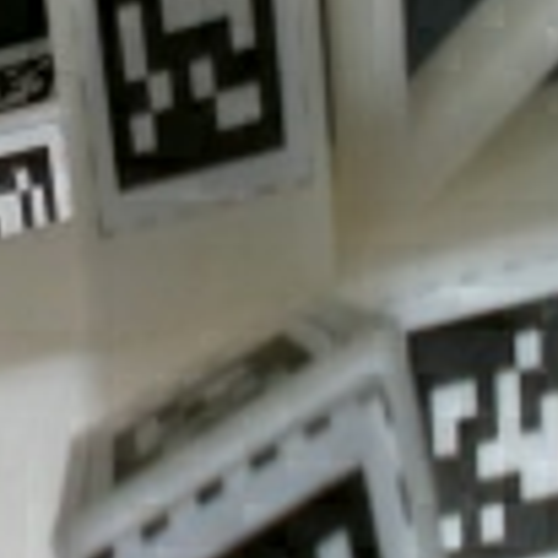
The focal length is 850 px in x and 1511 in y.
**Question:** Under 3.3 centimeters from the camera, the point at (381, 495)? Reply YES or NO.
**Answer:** NO.

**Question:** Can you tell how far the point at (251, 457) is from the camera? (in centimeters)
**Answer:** Estimated at 7 centimeters.

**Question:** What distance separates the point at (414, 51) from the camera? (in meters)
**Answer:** I'd estimate 0.20 meters.

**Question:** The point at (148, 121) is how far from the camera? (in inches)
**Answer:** 4 inches or so.

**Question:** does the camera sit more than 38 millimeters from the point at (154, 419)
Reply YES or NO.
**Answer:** YES.

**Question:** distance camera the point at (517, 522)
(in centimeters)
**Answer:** Somewhere near 11 centimeters.

